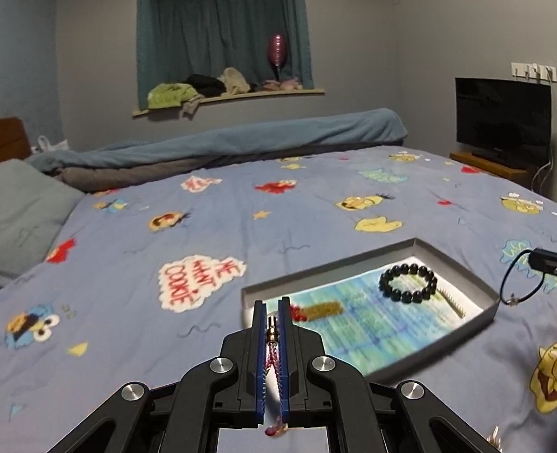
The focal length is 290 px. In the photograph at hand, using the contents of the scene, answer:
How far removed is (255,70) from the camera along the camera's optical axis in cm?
265.8

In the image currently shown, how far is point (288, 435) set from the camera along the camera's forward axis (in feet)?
0.68

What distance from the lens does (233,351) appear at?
0.09 meters

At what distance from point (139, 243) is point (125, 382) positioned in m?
0.39

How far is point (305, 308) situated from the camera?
37.1 centimetres

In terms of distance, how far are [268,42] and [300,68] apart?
0.60m

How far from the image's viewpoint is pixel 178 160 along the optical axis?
1132 mm

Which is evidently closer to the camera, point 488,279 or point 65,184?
point 488,279

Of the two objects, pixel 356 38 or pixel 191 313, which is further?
pixel 356 38

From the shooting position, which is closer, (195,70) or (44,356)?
(44,356)

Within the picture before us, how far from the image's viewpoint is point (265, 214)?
68.3 centimetres

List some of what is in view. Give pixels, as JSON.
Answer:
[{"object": "pink beaded bracelet", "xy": [273, 357]}, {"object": "cord", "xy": [521, 278]}]

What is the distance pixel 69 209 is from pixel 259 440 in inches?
39.53

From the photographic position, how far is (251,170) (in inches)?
42.53

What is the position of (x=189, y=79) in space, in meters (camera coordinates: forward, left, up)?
(2.243, 0.793, 1.332)

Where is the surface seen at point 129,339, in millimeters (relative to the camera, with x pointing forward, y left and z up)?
(328, 202, -151)

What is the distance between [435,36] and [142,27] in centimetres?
233.0

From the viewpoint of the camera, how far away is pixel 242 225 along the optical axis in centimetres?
64.4
